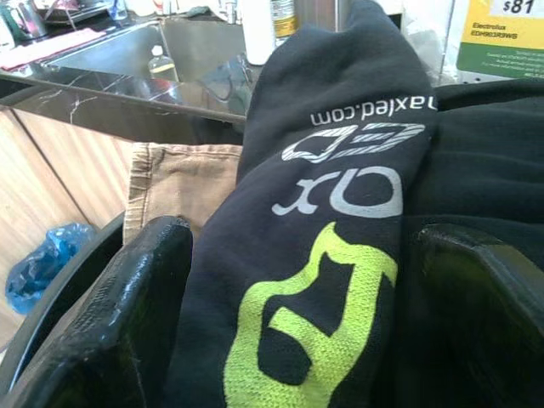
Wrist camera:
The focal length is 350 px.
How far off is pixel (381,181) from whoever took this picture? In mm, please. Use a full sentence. In camera coordinates, pixel (381,181) has a depth of 127 millimeters.
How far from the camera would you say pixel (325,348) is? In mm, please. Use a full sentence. From the lens, pixel (325,348) is about 85 millimeters away.
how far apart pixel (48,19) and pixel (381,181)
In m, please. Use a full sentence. The real-world distance between pixel (48,19) and pixel (381,181) is approximately 1.338 meters.
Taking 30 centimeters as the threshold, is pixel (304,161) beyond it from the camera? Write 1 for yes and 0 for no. 0
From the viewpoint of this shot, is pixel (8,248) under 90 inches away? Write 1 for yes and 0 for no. 1
